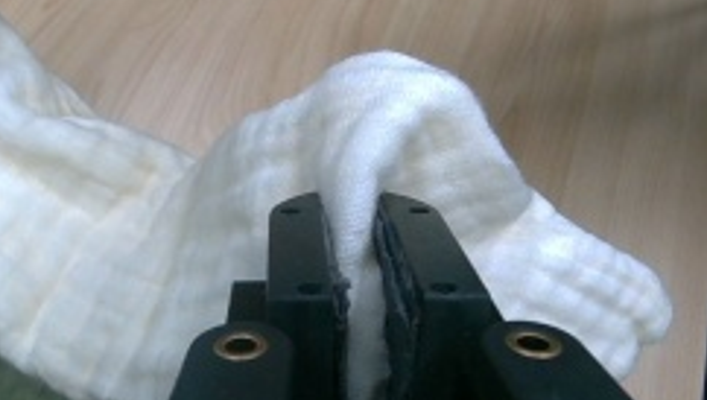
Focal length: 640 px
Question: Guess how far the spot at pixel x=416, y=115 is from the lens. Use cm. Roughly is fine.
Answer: Depth: 12cm.

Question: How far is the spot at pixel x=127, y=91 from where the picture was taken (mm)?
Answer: Around 367mm.

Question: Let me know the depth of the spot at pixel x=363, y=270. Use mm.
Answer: The spot at pixel x=363, y=270 sits about 104mm away.

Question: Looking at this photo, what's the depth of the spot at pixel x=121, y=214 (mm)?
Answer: It's roughly 154mm from the lens.

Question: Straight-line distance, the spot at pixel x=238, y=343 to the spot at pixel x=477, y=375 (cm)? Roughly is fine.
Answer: Straight line: 3cm.

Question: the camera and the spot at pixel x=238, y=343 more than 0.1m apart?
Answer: nope

